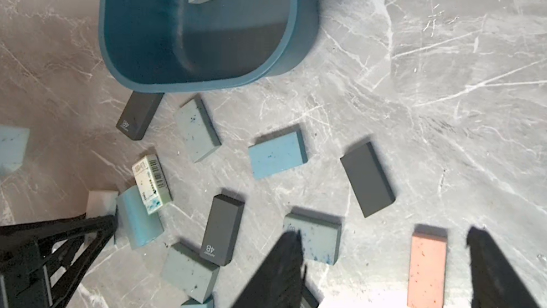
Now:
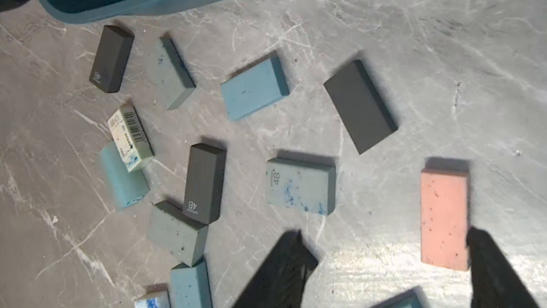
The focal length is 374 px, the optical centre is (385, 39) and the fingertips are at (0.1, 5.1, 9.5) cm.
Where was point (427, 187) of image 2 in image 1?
[416, 248]
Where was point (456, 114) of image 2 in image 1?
[441, 192]
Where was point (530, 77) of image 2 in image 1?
[496, 171]
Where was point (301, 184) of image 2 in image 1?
[313, 238]
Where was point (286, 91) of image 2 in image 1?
[305, 159]
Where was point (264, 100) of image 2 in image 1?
[286, 164]
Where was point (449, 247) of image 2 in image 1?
[429, 296]
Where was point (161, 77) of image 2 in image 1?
[192, 134]
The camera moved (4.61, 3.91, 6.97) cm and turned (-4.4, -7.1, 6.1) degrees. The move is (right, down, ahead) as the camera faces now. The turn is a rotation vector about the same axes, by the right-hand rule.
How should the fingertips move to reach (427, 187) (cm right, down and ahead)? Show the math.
In image 1: (416, 248)
Lens distortion: small
With the camera's turn undone = (416, 248) rotated by (4.4, 7.1, -6.1) degrees = (482, 209)
Disparity in x = 482 − 427 = 55 px
Pixels from centre = 482 − 385 = 97 px
Depth = (focal length × move right − pixels from centre × move ahead) ÷ disparity = (374 × 4.61 − 97 × 6.97) ÷ 55 = (1724.14 − 676.09) ÷ 55 = 1048.05 ÷ 55 = 19.1 cm
Right of the camera ≈ 2.1 cm
Down from the camera ≈ 7.1 cm
From the fingertips = (right, down, depth) − fingertips = (2.1, 7.1, 19.1) − (0.1, 5.1, 9.5) = (2.0, 2.0, 9.6) cm
Between the fingers? no
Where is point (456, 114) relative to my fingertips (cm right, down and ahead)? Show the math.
In image 1: (441, 192)
Lens distortion: small
With the camera's turn undone = (441, 192) rotated by (4.4, 7.1, -6.1) degrees = (502, 154)
Disparity in x = 502 − 456 = 46 px
Pixels from centre = 502 − 385 = 117 px
Depth = (focal length × move right − pixels from centre × move ahead) ÷ disparity = (374 × 4.61 − 117 × 6.97) ÷ 46 = (1724.14 − 815.49) ÷ 46 = 908.65 ÷ 46 = 19.8 cm
Right of the camera ≈ 3.8 cm
Down from the camera ≈ 3.7 cm
From the fingertips = (right, down, depth) − fingertips = (3.8, 3.7, 19.8) − (0.1, 5.1, 9.5) = (3.7, -1.4, 10.3) cm
Between the fingers? no
